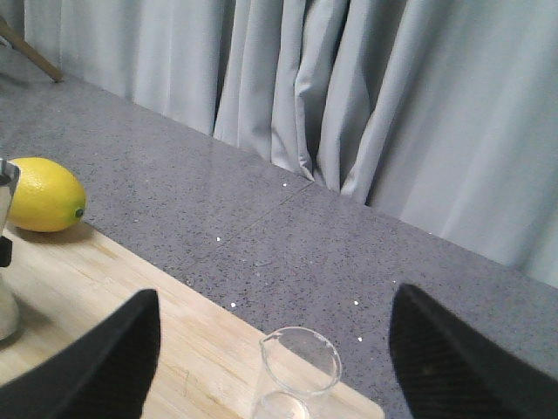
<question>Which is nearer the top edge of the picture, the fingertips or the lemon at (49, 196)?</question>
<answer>the lemon at (49, 196)</answer>
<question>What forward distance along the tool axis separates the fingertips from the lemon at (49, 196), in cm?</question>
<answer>25.0</answer>
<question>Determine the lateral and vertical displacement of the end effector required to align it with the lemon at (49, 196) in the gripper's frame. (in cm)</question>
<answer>left 19.6, then down 5.5</answer>
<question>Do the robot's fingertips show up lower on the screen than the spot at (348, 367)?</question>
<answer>no</answer>
